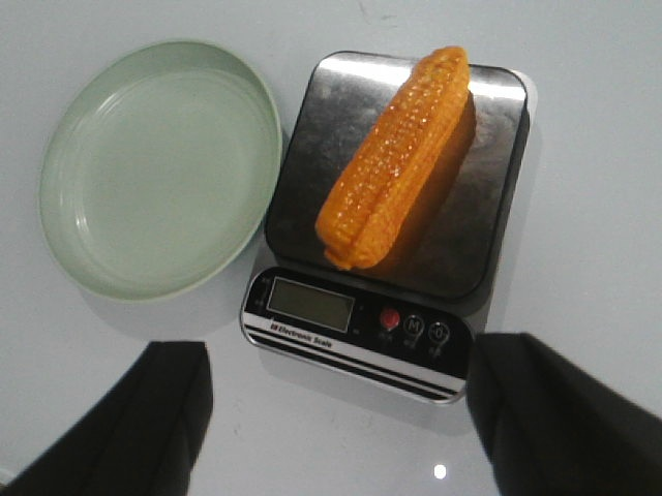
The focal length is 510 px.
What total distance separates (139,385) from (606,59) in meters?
0.349

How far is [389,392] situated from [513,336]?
0.744 feet

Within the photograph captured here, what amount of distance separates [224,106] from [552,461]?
355mm

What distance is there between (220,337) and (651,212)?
28.4cm

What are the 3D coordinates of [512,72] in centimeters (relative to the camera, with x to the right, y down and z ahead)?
(10.9, -9.7, 30.4)

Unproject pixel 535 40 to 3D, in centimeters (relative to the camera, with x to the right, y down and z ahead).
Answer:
(14.0, -13.1, 34.6)

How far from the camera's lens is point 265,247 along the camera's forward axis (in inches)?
13.24

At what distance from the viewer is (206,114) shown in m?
0.392

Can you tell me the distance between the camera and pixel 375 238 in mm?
268

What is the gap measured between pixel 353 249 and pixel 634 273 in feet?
0.549

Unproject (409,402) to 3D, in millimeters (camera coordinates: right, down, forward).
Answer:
(50, 103, 314)

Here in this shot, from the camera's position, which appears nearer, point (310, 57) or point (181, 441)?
point (181, 441)

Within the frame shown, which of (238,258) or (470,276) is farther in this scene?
(238,258)

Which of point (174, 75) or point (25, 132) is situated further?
point (25, 132)

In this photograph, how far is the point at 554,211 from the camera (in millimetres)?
316

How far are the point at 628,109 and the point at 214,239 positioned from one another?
28.3 centimetres

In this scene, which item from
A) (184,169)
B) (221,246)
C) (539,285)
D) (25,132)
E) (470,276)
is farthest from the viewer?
(25,132)

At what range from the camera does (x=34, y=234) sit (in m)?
0.422

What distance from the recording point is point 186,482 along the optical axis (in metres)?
0.091

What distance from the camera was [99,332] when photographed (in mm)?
383

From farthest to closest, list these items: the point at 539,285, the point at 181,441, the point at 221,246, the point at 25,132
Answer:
the point at 25,132
the point at 221,246
the point at 539,285
the point at 181,441

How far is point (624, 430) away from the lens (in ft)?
0.248

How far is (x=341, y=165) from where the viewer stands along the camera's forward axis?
31.9 cm
